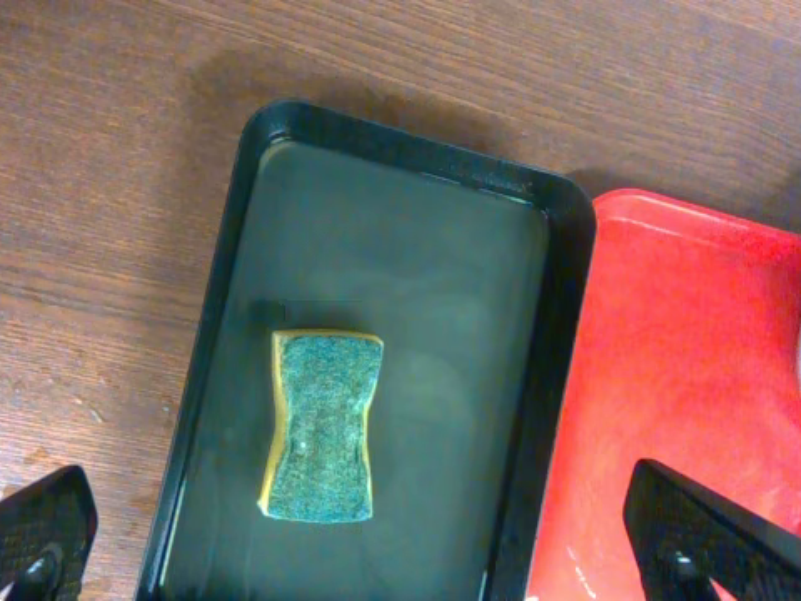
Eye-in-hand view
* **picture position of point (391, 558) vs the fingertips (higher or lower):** lower
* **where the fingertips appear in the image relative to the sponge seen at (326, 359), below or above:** below
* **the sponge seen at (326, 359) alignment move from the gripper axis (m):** 0.018 to the left; 0.073 down
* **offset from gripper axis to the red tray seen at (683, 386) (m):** 0.201 to the right; 0.124 down
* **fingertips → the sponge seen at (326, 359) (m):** 0.176
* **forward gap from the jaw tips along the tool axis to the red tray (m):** 0.209
